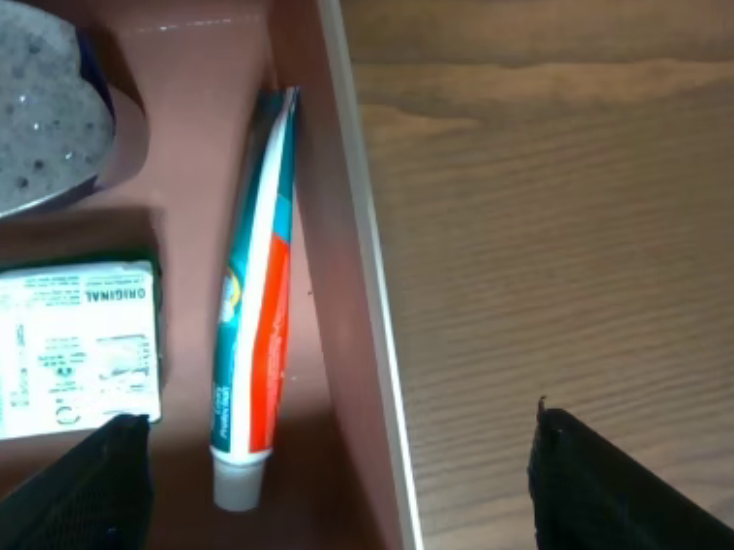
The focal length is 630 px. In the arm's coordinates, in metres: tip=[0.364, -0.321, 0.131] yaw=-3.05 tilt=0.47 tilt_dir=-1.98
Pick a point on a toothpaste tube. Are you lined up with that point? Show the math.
Toothpaste tube: at (248, 372)
Spot straight below the gripper: (241, 311)
Offset right in the picture ≈ 0.002 m
Offset up in the picture ≈ -0.020 m
Picture right, in the arm's axes = (cos(yaw), sin(yaw)) = (cos(-3.05), sin(-3.05)) = (-0.996, -0.091)
Picture up, in the arm's axes = (-sin(yaw), cos(yaw)) = (0.091, -0.996)
Move = offset right × picture right + offset up × picture up = 0.002 × (-0.996, -0.091) + (-0.020) × (0.091, -0.996) = (-0.004, 0.020) m
New position = tip + move = (0.364, -0.321) + (-0.004, 0.020) = (0.360, -0.301) m
Distance to move = √((-0.004)² + 0.020²) = 0.02040 m
Lined up (within 0.02 m)? 0.02040 ≥ 0.02, so no
